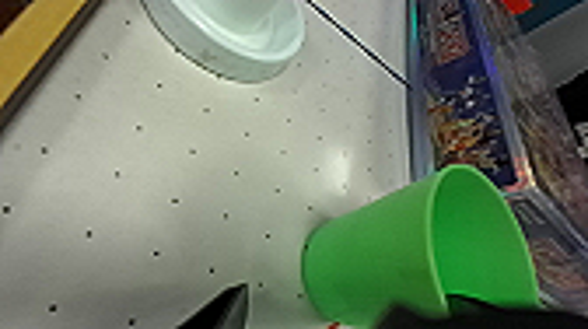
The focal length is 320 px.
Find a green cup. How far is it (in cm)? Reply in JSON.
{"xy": [428, 246], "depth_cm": 10.4}
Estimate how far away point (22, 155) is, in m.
0.115
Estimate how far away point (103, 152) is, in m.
0.132
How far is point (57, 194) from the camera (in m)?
0.117
